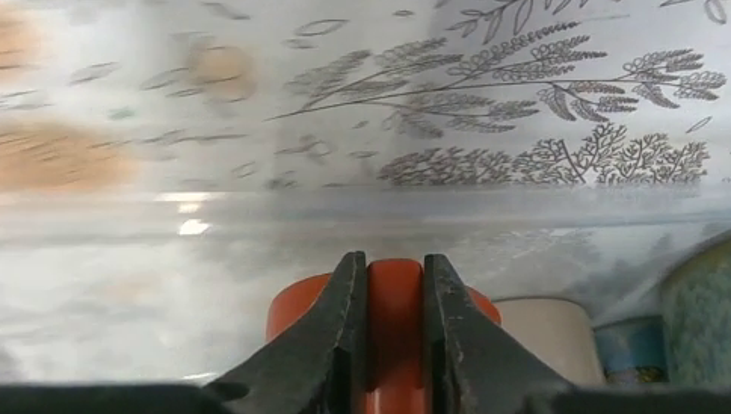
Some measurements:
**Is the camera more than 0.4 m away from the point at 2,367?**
no

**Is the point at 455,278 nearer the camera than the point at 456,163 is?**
yes

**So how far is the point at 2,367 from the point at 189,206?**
about 0.135 m

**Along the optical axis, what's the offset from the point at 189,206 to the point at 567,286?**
about 0.085 m

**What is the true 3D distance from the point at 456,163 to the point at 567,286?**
about 0.111 m

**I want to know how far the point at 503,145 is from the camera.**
about 0.169 m

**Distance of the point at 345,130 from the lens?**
about 0.155 m

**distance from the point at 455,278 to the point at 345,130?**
about 0.050 m

